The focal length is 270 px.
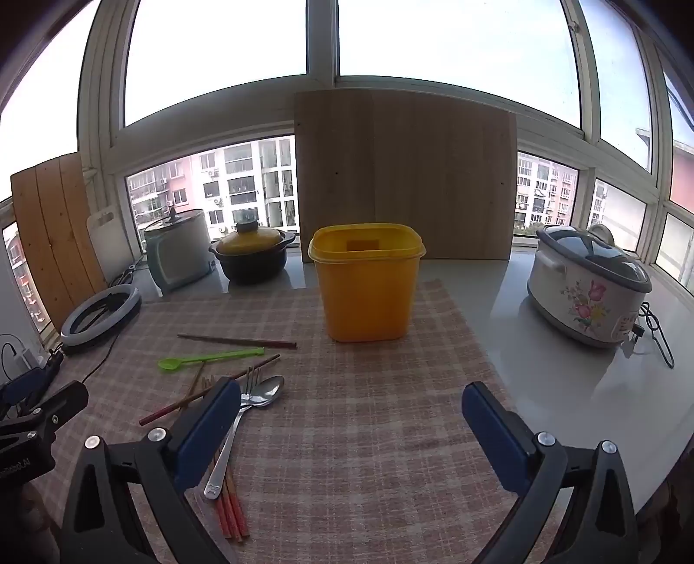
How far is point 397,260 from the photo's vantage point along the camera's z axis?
0.993 feet

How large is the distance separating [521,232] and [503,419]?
0.898 meters

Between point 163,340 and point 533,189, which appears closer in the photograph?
point 163,340

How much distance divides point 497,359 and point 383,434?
0.670ft

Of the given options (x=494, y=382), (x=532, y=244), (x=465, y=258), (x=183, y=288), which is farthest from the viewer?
(x=532, y=244)

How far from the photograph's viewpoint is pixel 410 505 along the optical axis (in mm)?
186

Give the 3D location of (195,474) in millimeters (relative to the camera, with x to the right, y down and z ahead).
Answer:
(-49, 56, 62)

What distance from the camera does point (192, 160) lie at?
1.948ft

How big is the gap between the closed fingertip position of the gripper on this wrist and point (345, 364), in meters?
0.225

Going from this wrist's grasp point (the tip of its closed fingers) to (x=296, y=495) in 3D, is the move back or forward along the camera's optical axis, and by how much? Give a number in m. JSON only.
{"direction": "forward", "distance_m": 0.069}

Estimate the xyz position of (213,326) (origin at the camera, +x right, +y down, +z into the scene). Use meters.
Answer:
(-0.236, 0.043, 0.422)

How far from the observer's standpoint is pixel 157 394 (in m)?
0.288

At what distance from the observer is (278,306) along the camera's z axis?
1.545 ft

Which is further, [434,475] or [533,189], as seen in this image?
[533,189]

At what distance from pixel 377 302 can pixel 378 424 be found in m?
0.150

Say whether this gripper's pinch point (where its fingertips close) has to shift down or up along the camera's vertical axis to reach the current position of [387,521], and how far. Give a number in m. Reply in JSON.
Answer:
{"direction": "down", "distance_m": 0.157}

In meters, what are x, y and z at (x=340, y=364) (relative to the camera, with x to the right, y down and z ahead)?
(-0.011, 0.083, 0.350)

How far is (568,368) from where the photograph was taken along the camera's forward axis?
30.1cm

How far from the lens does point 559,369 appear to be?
0.302 m

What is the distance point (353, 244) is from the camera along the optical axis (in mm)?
404

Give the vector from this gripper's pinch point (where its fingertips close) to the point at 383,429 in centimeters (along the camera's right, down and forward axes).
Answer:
(3.6, 10.1, 13.3)

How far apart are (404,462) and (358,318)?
0.192m

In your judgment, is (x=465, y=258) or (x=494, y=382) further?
(x=465, y=258)

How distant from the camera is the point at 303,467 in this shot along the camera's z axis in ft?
0.738

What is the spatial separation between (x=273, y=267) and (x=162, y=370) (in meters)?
0.310

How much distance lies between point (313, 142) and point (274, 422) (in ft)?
1.775

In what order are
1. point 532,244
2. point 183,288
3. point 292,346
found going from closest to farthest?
point 292,346 → point 183,288 → point 532,244
